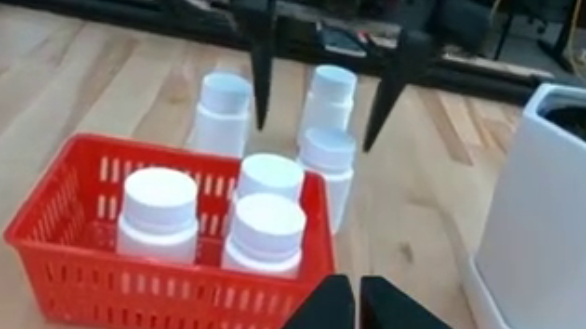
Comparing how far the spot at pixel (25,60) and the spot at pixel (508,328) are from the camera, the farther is the spot at pixel (25,60).
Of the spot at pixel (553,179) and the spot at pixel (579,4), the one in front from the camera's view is the spot at pixel (553,179).
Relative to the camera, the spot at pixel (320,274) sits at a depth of 11.6 in.
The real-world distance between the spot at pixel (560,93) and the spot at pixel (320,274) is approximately 7.5 in.
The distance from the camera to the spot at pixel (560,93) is 14.3 in.
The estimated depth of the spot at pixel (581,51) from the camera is 149.7 in.
